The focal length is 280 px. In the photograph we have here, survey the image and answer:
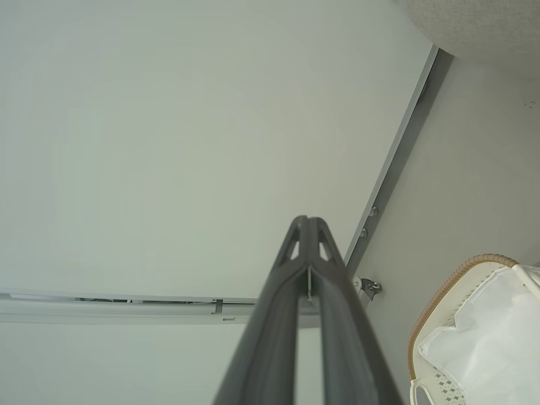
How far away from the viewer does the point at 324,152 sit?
71.4 centimetres

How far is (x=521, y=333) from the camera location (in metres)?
0.364

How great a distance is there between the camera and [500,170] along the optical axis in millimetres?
470

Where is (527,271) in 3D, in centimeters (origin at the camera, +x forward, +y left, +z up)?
(28.7, -30.2, -8.2)

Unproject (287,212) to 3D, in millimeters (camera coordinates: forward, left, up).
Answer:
(810, -54, -31)

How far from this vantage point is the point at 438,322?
44.0 cm

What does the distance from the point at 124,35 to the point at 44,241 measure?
0.604 m

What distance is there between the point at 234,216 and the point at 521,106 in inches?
27.41

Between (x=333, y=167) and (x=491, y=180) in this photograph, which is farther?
(x=333, y=167)

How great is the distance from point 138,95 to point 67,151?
0.225m

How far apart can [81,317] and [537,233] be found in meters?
1.086

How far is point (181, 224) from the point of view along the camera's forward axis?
2.667ft

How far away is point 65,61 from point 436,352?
2.969 feet

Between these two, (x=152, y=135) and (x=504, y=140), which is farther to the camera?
(x=152, y=135)

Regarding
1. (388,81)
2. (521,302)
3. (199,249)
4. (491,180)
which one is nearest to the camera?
(521,302)

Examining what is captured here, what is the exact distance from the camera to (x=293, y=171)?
741 millimetres

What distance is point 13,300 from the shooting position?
825 millimetres

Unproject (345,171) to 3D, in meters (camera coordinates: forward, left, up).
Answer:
(0.748, -0.211, 0.085)

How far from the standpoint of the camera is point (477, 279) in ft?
1.248

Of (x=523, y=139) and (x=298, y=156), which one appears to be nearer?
(x=523, y=139)

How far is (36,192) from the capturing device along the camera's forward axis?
0.730 meters

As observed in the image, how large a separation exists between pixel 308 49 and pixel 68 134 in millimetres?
573

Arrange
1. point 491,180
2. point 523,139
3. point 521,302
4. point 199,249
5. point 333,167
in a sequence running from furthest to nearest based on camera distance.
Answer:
point 199,249 > point 333,167 > point 491,180 > point 523,139 > point 521,302
